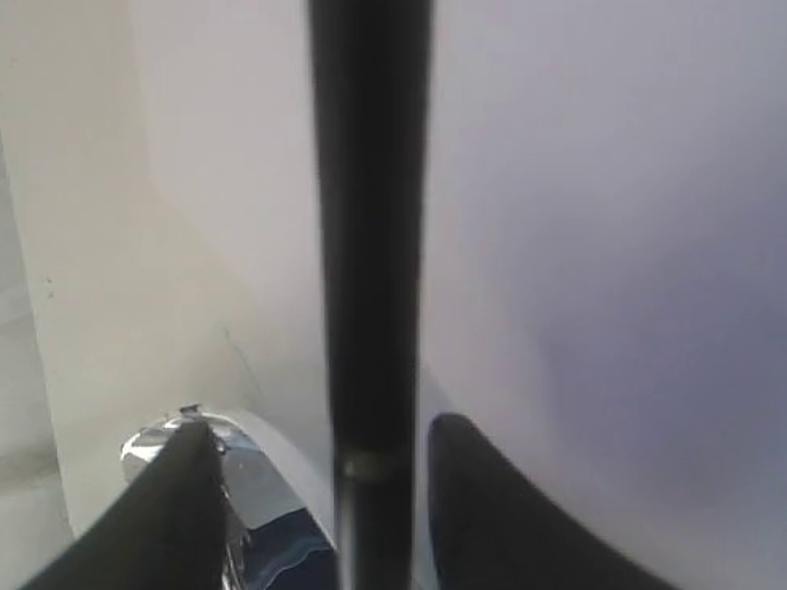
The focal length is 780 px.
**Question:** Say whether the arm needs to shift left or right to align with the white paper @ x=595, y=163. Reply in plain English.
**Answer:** Right, that's it.

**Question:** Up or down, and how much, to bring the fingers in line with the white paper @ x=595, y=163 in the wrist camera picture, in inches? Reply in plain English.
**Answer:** Around 2.0 inches up, I think.

